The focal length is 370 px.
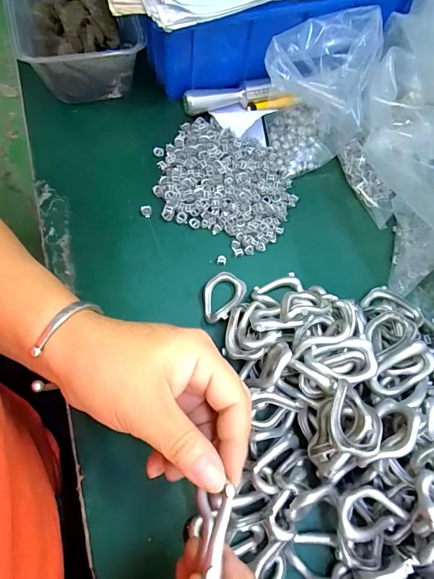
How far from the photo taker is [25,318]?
0.632 ft

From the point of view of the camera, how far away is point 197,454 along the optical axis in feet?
0.593

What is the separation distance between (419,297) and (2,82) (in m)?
1.642

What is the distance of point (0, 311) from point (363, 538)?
24.6 cm

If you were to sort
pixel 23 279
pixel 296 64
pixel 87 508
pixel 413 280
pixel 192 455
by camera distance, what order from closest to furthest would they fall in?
pixel 192 455 < pixel 23 279 < pixel 87 508 < pixel 413 280 < pixel 296 64

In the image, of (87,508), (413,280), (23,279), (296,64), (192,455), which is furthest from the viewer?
(296,64)

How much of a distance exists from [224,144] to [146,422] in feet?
0.855

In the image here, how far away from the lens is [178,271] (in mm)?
309

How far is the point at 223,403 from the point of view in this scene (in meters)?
0.193

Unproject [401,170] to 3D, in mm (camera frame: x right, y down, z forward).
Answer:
(170, -110, 339)

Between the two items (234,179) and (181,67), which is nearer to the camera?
(234,179)

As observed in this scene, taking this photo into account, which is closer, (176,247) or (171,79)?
(176,247)

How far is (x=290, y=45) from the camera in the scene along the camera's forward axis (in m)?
0.328

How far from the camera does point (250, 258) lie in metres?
0.316

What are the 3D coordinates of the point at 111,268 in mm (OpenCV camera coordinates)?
(-87, -18, 303)

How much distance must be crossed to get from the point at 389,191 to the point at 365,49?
0.123m

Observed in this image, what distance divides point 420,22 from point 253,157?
0.617ft

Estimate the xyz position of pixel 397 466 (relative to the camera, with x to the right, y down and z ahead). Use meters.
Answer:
(0.112, 0.110, 0.228)

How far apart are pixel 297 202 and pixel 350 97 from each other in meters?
0.099

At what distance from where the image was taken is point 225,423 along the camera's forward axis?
7.54 inches

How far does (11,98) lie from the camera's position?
1.330m

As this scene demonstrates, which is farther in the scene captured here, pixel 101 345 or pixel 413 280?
pixel 413 280

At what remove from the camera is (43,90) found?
0.353 m
